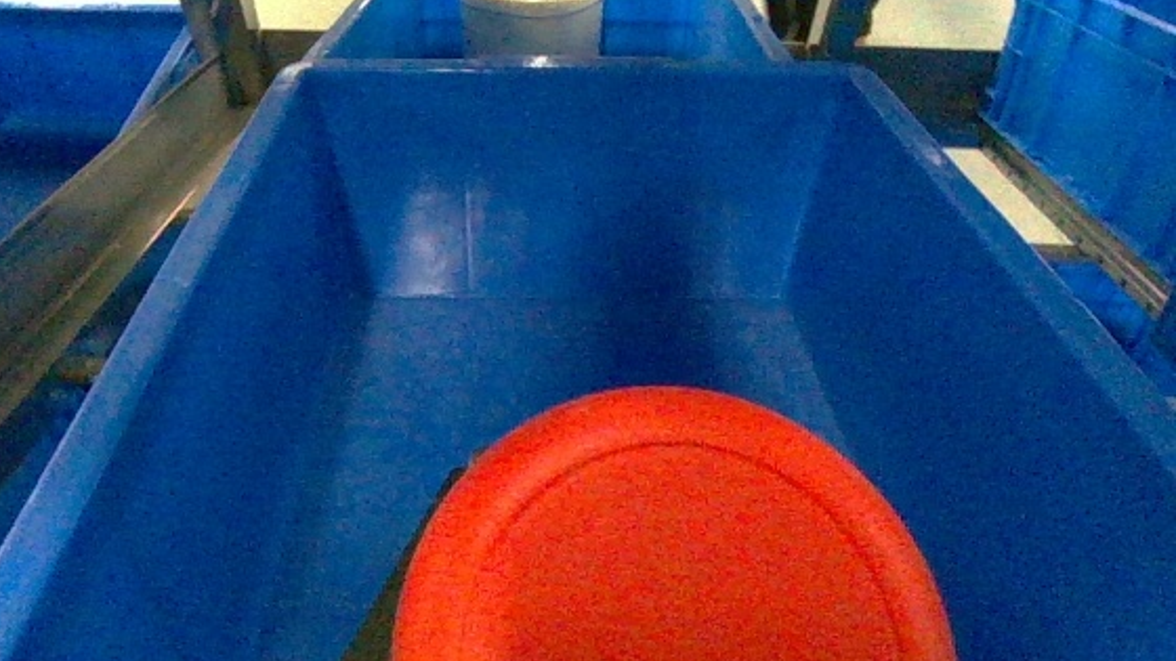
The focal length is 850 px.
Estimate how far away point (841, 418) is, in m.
0.503
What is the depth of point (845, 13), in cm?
88.9
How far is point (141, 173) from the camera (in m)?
0.765
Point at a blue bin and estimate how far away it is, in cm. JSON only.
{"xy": [1084, 89], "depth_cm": 75.7}
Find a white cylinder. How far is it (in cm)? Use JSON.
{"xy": [519, 9], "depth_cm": 80.9}
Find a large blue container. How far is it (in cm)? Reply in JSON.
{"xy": [450, 250], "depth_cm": 58.6}
